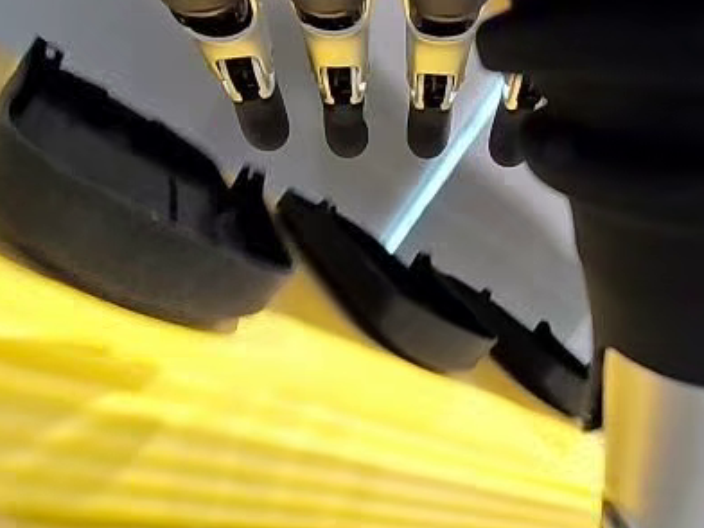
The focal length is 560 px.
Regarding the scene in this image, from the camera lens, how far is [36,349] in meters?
0.14

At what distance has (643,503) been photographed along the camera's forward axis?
0.07 m

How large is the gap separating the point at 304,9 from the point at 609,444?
5.30 inches

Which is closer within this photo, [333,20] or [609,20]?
[609,20]

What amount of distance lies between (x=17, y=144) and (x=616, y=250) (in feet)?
0.48

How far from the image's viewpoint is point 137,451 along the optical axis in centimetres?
16.5

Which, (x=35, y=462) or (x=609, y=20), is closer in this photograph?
(x=609, y=20)

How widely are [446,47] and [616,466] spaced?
12.1cm

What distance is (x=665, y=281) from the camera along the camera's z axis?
0.06 meters

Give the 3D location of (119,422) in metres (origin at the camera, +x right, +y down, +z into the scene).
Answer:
(-0.065, 0.045, 0.159)

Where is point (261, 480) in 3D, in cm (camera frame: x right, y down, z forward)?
(-3.1, 7.5, 19.1)

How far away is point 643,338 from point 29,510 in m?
0.17

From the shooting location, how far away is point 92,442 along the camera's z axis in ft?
0.52

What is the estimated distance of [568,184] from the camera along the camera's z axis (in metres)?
0.06

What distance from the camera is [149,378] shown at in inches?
6.25

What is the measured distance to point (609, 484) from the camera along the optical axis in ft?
0.25

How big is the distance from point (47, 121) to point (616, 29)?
0.21 meters

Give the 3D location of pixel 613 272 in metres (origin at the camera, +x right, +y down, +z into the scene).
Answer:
(0.030, 0.001, 0.063)

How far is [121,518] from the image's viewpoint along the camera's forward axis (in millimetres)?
166
